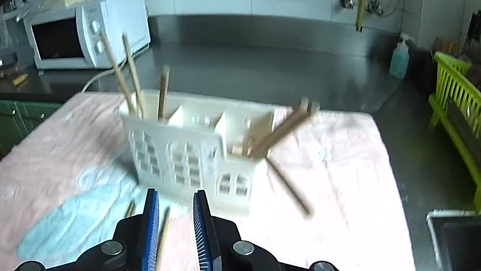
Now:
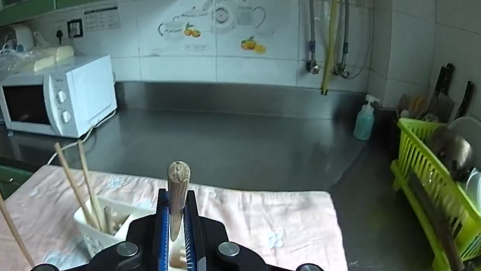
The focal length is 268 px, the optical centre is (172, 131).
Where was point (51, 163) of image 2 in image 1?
[86, 90]
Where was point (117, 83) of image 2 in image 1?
[150, 18]
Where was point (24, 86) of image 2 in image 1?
[55, 21]
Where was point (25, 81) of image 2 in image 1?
[56, 17]
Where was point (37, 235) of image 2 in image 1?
[72, 153]
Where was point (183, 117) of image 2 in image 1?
[218, 48]
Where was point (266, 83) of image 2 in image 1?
[301, 16]
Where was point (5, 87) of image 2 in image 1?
[35, 27]
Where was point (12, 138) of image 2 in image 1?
[43, 77]
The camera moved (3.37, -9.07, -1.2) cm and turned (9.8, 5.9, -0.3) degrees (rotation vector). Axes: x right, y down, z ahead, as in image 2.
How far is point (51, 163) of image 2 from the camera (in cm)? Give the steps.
Same point in image 1: (86, 90)
Lens distortion: too large to triangulate
Estimated depth ~ 76.8 cm
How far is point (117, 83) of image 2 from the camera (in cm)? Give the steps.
Same point in image 1: (150, 18)
Lens distortion: too large to triangulate
Estimated depth ~ 116.9 cm
